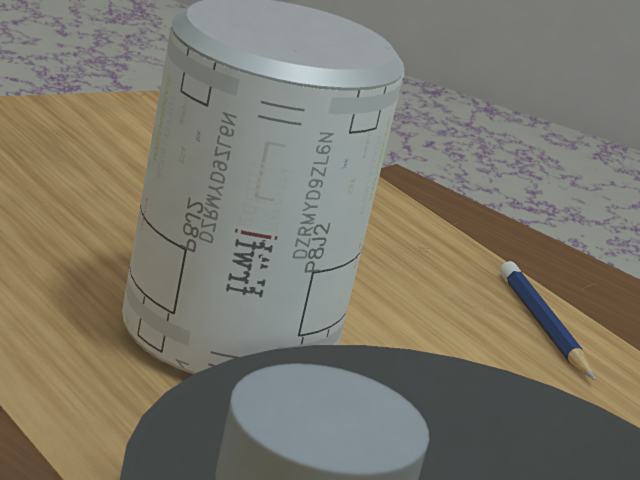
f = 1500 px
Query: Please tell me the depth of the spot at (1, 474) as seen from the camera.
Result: Roughly 41 centimetres from the viewpoint.
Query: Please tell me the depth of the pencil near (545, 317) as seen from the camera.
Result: Roughly 56 centimetres from the viewpoint.
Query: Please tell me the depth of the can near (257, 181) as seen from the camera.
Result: Roughly 45 centimetres from the viewpoint.
